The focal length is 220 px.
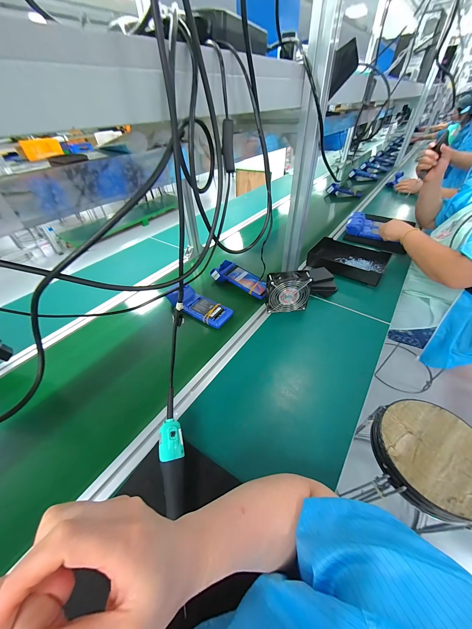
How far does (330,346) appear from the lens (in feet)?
1.90

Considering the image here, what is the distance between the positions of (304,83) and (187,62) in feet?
0.98

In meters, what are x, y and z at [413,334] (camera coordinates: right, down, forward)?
(0.724, 0.082, 0.891)

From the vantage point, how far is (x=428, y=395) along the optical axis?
1.18 meters

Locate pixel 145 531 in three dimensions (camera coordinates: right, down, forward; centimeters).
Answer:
(-6.0, 14.4, 14.5)

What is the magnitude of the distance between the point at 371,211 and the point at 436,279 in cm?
106.9

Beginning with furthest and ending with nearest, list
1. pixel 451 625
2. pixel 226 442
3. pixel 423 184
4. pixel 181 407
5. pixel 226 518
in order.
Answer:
pixel 423 184 → pixel 181 407 → pixel 226 442 → pixel 226 518 → pixel 451 625

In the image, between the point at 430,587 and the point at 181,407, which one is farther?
the point at 181,407

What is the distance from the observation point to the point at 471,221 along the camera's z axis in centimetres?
71.6

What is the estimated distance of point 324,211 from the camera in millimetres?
2282

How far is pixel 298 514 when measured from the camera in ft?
0.84

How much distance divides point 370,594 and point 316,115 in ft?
2.19

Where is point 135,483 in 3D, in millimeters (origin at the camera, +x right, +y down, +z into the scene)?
(-167, 283, 365)

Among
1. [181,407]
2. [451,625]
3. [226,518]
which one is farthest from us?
[181,407]

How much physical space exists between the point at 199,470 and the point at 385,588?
0.28 meters

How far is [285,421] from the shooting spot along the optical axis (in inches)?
17.53

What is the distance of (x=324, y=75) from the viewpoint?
0.40m

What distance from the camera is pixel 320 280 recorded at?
70.6 centimetres

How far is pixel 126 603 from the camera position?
5.05 inches

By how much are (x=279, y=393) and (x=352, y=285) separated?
1.609 feet

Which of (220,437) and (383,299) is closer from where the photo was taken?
(220,437)

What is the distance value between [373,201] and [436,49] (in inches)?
34.29

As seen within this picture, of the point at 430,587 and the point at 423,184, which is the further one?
the point at 423,184
